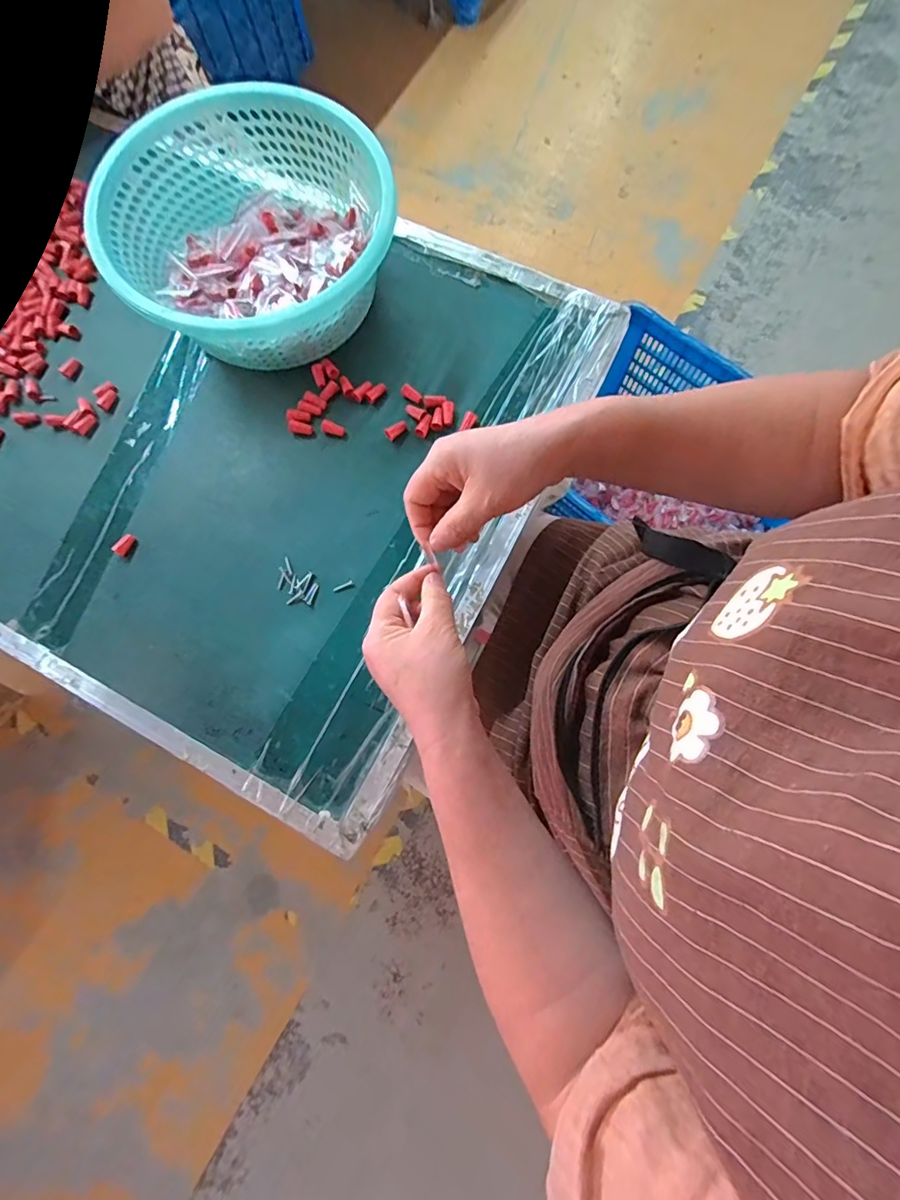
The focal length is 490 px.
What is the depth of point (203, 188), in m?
0.445
